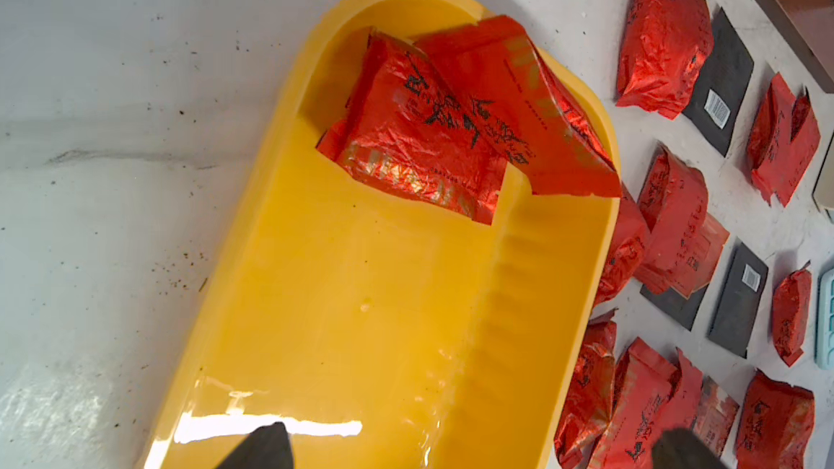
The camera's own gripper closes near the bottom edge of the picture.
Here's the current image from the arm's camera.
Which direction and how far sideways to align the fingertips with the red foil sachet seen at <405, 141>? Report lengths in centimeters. Left: 3.1 centimeters
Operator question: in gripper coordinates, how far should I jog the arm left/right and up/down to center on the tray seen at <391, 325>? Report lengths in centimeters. Left: 4.4 centimeters, down: 8.4 centimeters
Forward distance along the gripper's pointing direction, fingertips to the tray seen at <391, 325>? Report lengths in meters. 0.125 meters
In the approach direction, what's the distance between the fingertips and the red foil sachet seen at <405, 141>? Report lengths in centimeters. 13.4 centimeters
